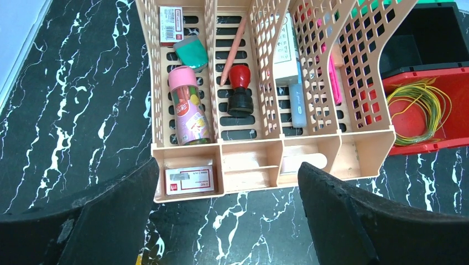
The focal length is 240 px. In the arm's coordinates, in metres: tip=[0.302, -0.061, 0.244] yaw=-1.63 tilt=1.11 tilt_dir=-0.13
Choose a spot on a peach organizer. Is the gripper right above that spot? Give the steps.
Peach organizer: pixel (267, 154)
Spot straight below the gripper: (209, 179)
Offset right in the picture ≈ 0.086 m
Offset up in the picture ≈ 0.036 m
Picture right, in the arm's axes = (cos(yaw), sin(yaw)) = (cos(-1.63), sin(-1.63)) = (-0.059, -0.998)
Picture up, in the arm's axes = (-sin(yaw), cos(yaw)) = (0.998, -0.059)
Move = offset right × picture right + offset up × picture up = 0.086 × (-0.059, -0.998) + 0.036 × (0.998, -0.059) = (0.031, -0.088) m
New position = tip + move = (0.302, -0.061) + (0.031, -0.088) = (0.333, -0.149) m
Length of the move = √(0.031² + (-0.088)²) = 0.093 m
Lined up (within 0.02 m)? 0.093 ≥ 0.02, so no
